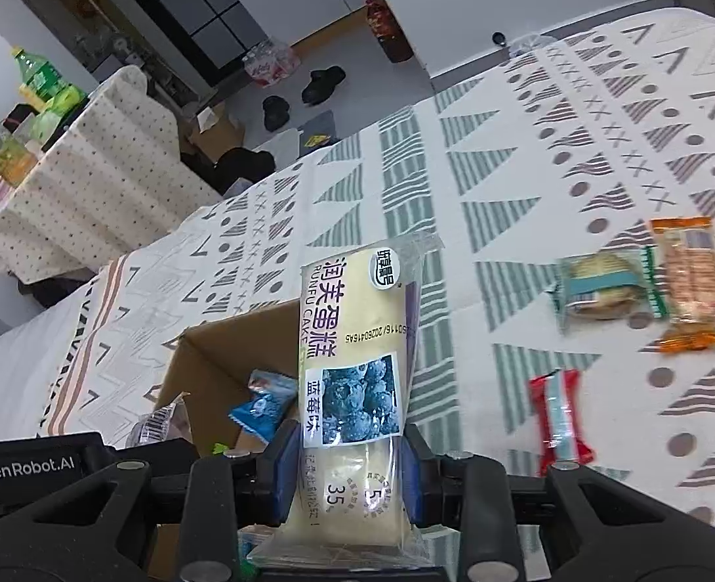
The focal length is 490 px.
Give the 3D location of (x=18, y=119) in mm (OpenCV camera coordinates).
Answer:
(-1200, -628, 1359)

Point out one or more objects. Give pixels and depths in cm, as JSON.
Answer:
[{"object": "green-edged wrapper", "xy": [603, 290], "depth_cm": 29.8}]

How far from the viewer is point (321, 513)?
0.408ft

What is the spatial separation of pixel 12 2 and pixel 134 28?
1607 mm

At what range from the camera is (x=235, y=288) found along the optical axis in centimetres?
59.5

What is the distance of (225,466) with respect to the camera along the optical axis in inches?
3.47

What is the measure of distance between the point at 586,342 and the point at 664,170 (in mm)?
174

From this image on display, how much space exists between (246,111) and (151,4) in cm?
131.8

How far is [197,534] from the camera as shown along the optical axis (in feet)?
0.207

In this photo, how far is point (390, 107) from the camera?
5.390 ft

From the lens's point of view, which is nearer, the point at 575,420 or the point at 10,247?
the point at 575,420

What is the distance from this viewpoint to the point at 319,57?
93.75 inches

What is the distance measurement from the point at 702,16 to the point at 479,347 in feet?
1.604

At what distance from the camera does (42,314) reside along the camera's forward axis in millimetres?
988

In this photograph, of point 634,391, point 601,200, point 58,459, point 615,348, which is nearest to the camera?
point 58,459

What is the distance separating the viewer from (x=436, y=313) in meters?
0.390

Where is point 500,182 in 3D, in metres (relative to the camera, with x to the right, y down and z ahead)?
(0.135, -0.104, 0.444)

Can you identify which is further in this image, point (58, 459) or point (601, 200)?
point (601, 200)
